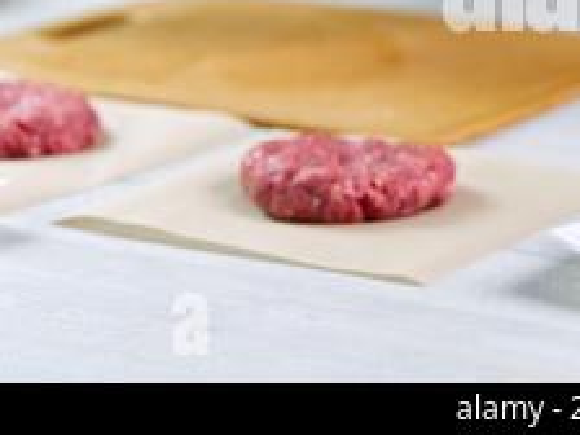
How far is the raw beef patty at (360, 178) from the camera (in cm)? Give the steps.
Edges: (239, 178), (455, 178)
True span ≈ 9.5 cm
Span in pixels = 455 - 239 = 216 px
Focal length ≈ 3250 px
Depth = focal length * true span / span in pixels = 3250 * 9.5 / 216 = 142.9 cm
